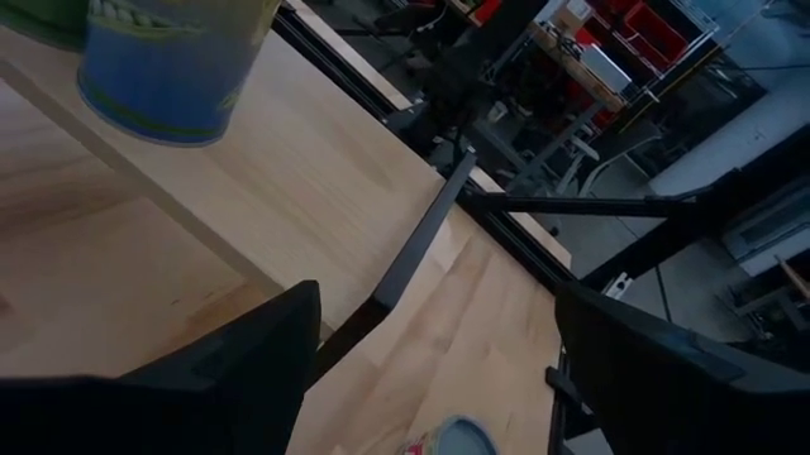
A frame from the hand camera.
Depth of the can at [172, 48] from the viewer? Answer in a sentence.
Looking through the camera, the can at [172, 48] is about 16.1 cm away.
Sideways and up-down adjustment to point the claw at the can at [172, 48]? Answer in a sentence.
To face the can at [172, 48] head-on, the hand should translate 10.4 cm left and 6.9 cm up.
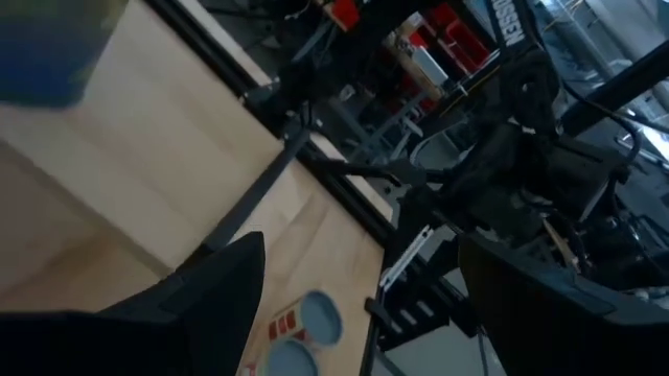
Depth of the can at [307, 322] from the viewer? Answer in a sentence.
Looking through the camera, the can at [307, 322] is about 36.6 cm away.
Sideways and up-down adjustment to point the claw at the can at [307, 322]? Answer in a sentence.
To face the can at [307, 322] head-on, the hand should translate 4.2 cm left and 20.3 cm down.
